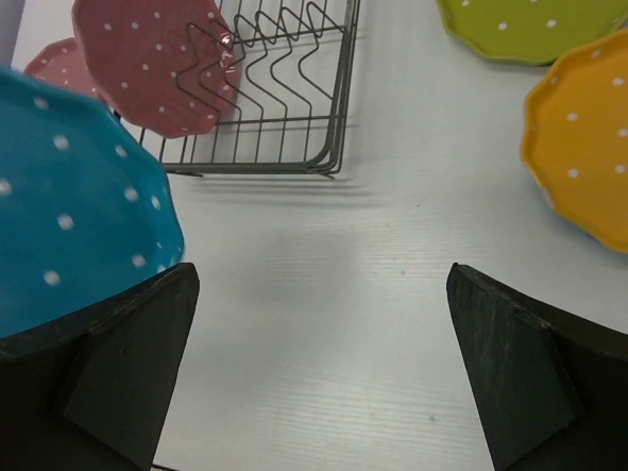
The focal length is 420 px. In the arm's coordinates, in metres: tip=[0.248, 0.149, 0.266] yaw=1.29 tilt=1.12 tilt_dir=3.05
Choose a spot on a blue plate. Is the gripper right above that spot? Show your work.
Blue plate: at (81, 225)
Going straight down, the gripper lands at: (430, 297)
Gap right in the image ≈ -0.162 m
Gap up in the image ≈ 0.035 m
Image right, in the arm's axes = (cos(yaw), sin(yaw)) = (cos(1.29), sin(1.29)) = (0.277, 0.961)
Image up, in the arm's axes = (-sin(yaw), cos(yaw)) = (-0.961, 0.277)
Move = gap right × image right + gap up × image up = -0.162 × (0.277, 0.961) + 0.035 × (-0.961, 0.277) = (-0.079, -0.146) m
New position = tip + move = (0.248, 0.149) + (-0.079, -0.146) = (0.169, 0.003) m
Length of the move = √((-0.079)² + (-0.146)²) = 0.166 m
Lined up (within 0.02 m)? 0.166 ≥ 0.02, so no
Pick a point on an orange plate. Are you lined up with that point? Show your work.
Orange plate: at (593, 135)
Going straight down, the gripper lands at: (430, 297)
Gap right in the image ≈ 0.144 m
Gap up in the image ≈ 0.126 m
Image right, in the arm's axes = (cos(yaw), sin(yaw)) = (cos(1.29), sin(1.29)) = (0.277, 0.961)
Image up, in the arm's axes = (-sin(yaw), cos(yaw)) = (-0.961, 0.277)
Move = gap right × image right + gap up × image up = 0.144 × (0.277, 0.961) + 0.126 × (-0.961, 0.277) = (-0.081, 0.173) m
New position = tip + move = (0.248, 0.149) + (-0.081, 0.173) = (0.167, 0.322) m
Length of the move = √((-0.081)² + 0.173²) = 0.191 m
Lined up (within 0.02 m)? 0.191 ≥ 0.02, so no
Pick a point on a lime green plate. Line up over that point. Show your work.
Lime green plate: at (518, 11)
Going straight down, the gripper lands at: (430, 297)
Gap right in the image ≈ 0.104 m
Gap up in the image ≈ 0.275 m
Image right, in the arm's axes = (cos(yaw), sin(yaw)) = (cos(1.29), sin(1.29)) = (0.277, 0.961)
Image up, in the arm's axes = (-sin(yaw), cos(yaw)) = (-0.961, 0.277)
Move = gap right × image right + gap up × image up = 0.104 × (0.277, 0.961) + 0.275 × (-0.961, 0.277) = (-0.235, 0.176) m
New position = tip + move = (0.248, 0.149) + (-0.235, 0.176) = (0.013, 0.325) m
Length of the move = √((-0.235)² + 0.176²) = 0.294 m
Lined up already (within 0.02 m)? 0.294 ≥ 0.02, so no
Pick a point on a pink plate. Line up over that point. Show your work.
Pink plate: at (151, 30)
Going straight down, the gripper lands at: (430, 297)
Gap right in the image ≈ -0.250 m
Gap up in the image ≈ 0.274 m
Image right, in the arm's axes = (cos(yaw), sin(yaw)) = (cos(1.29), sin(1.29)) = (0.277, 0.961)
Image up, in the arm's axes = (-sin(yaw), cos(yaw)) = (-0.961, 0.277)
Move = gap right × image right + gap up × image up = -0.250 × (0.277, 0.961) + 0.274 × (-0.961, 0.277) = (-0.333, -0.164) m
New position = tip + move = (0.248, 0.149) + (-0.333, -0.164) = (-0.085, -0.015) m
Length of the move = √((-0.333)² + (-0.164)²) = 0.371 m
Lined up already (within 0.02 m)? 0.371 ≥ 0.02, so no
